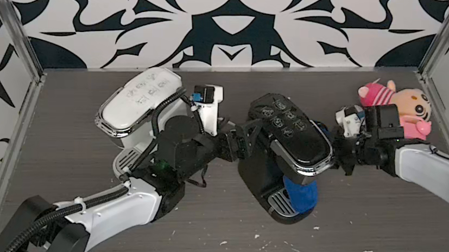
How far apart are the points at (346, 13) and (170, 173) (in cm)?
72.2
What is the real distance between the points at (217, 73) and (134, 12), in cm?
30.2
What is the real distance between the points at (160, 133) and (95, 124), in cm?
22.9
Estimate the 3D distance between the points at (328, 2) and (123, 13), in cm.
54.9
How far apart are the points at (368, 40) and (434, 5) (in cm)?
18.7
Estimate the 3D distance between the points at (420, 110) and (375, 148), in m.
0.371
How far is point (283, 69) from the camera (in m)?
1.266
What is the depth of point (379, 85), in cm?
111.8
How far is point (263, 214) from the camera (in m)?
0.942
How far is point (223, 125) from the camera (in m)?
0.856
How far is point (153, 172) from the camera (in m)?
0.692
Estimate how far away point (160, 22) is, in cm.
113.9
